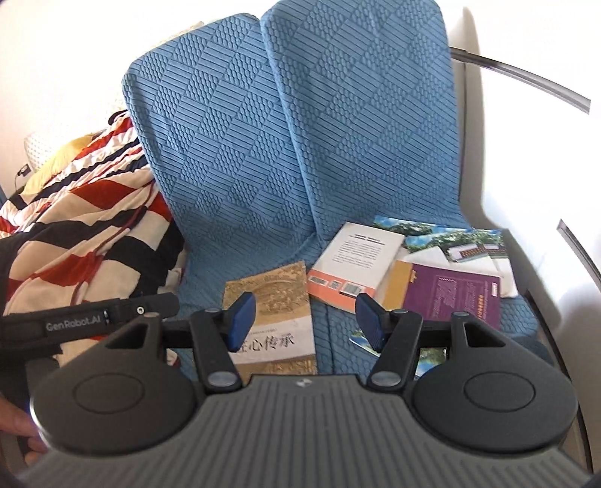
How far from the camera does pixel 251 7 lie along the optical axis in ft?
3.655

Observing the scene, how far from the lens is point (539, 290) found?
1.484 ft

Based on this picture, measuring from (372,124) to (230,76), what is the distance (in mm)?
300

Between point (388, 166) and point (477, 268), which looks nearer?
point (477, 268)

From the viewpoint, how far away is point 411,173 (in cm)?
58.3

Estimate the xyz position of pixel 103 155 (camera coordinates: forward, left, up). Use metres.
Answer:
(1.100, 1.027, 0.415)

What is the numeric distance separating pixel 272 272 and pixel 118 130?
4.120ft

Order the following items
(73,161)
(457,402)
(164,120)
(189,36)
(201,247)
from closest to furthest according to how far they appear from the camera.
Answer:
(457,402) < (189,36) < (164,120) < (201,247) < (73,161)

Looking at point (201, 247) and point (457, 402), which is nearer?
point (457, 402)

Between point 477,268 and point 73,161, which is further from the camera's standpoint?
point 73,161

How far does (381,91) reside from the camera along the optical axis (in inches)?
18.78

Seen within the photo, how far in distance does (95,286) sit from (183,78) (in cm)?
47.5

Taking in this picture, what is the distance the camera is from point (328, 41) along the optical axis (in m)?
0.419

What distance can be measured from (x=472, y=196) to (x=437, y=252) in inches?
11.37

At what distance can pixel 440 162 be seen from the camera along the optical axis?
561mm

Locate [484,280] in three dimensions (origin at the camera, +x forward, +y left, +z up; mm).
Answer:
(442, -332, -81)

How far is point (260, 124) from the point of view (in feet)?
1.763

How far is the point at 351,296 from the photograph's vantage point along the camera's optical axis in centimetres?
50.7

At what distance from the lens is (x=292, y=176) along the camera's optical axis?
1.970 ft

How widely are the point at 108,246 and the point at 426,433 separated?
27.34 inches

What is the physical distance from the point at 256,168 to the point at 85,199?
20.76 inches

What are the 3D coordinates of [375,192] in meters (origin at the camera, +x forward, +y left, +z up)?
(0.615, -0.155, 0.102)

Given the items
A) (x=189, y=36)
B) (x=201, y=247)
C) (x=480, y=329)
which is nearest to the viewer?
(x=480, y=329)
